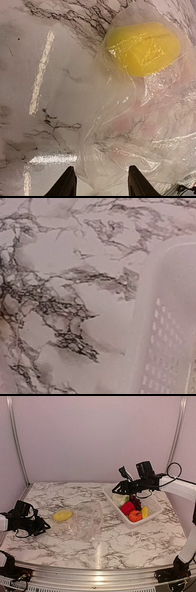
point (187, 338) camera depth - 11 inches
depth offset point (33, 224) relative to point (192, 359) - 7 inches
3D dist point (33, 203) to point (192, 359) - 15 inches
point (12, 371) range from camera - 13 inches
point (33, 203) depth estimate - 19 inches
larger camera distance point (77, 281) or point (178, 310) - point (77, 281)
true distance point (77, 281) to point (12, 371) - 6 inches
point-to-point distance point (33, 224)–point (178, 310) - 12 inches
